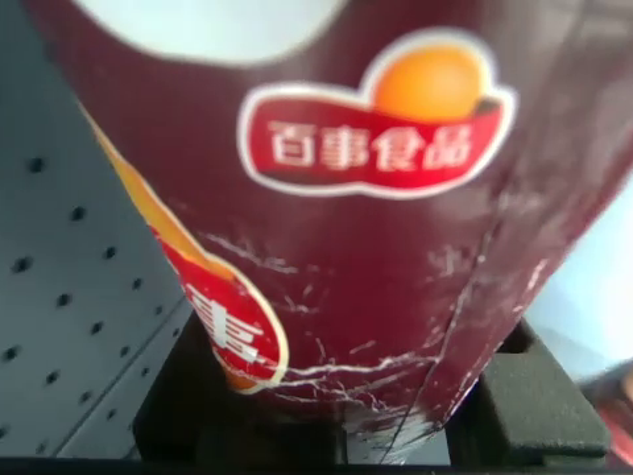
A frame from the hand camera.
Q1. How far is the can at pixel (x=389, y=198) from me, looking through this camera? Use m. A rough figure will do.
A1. 0.04

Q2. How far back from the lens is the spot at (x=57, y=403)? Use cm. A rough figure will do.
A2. 18

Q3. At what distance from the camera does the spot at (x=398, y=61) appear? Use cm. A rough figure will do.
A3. 3

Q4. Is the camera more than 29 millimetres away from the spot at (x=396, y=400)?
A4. yes

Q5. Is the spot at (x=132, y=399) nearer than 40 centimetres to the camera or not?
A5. yes

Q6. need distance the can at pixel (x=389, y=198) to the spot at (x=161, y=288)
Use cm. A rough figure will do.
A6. 20

